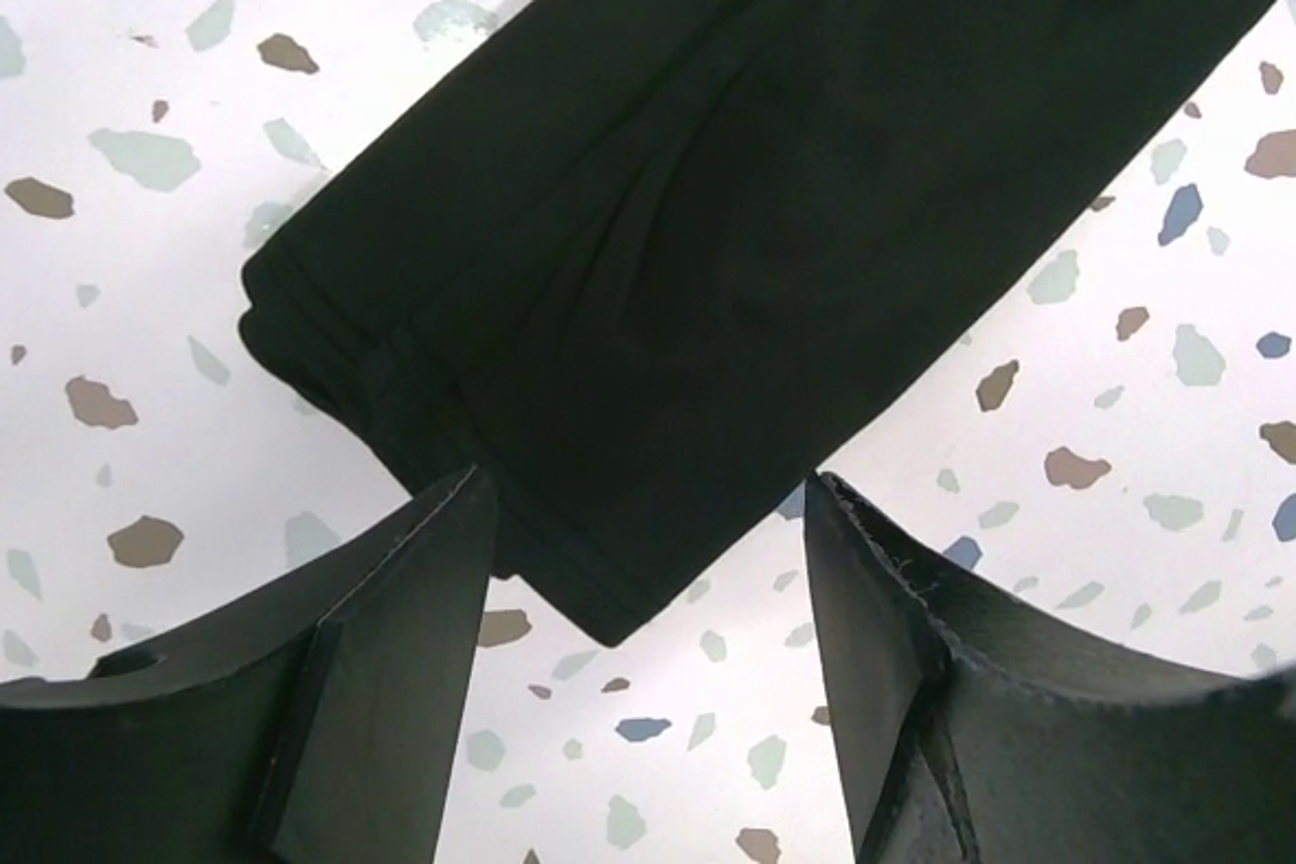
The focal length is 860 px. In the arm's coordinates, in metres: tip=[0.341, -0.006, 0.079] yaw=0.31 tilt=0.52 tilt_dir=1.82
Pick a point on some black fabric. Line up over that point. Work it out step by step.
Black fabric: at (847, 58)
Spot straight below the gripper: (646, 362)
Offset right in the picture ≈ 0.046 m
Offset up in the picture ≈ 0.070 m
Picture right, in the arm's axes = (cos(yaw), sin(yaw)) = (cos(0.31), sin(0.31)) = (0.952, 0.305)
Picture up, in the arm's axes = (-sin(yaw), cos(yaw)) = (-0.305, 0.952)
Move = offset right × picture right + offset up × picture up = 0.046 × (0.952, 0.305) + 0.070 × (-0.305, 0.952) = (0.022, 0.081) m
New position = tip + move = (0.341, -0.006) + (0.022, 0.081) = (0.363, 0.075) m
Length of the move = √(0.022² + 0.081²) = 0.084 m
Already lined up (within 0.02 m)? 0.084 ≥ 0.02, so no
